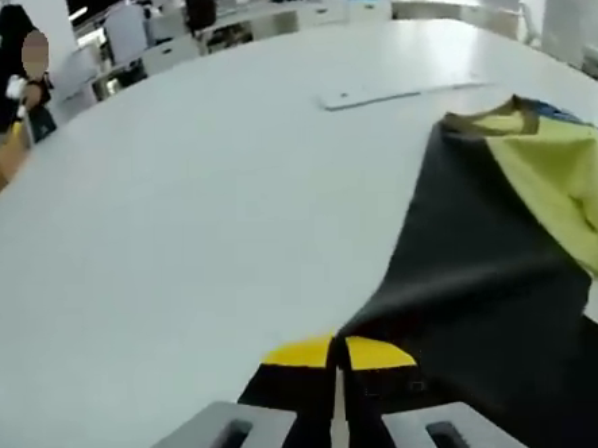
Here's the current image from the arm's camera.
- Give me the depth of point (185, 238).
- Looks like 0.221 metres.
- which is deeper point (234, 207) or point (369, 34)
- Point (369, 34) is further away.
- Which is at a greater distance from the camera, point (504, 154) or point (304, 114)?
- That would be point (304, 114).
